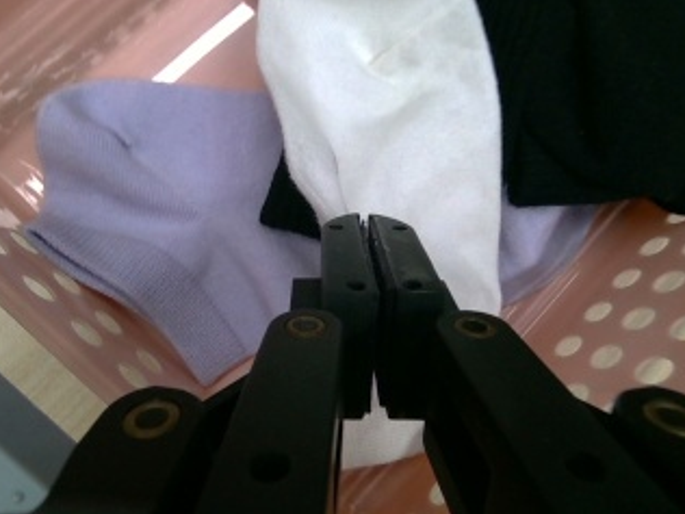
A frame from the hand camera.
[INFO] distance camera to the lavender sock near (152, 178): 14.3 cm
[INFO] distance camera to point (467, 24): 14.0 cm
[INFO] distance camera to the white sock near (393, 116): 14.3 cm
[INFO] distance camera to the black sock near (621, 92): 14.6 cm
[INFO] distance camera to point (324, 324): 7.5 cm
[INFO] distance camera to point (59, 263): 12.4 cm
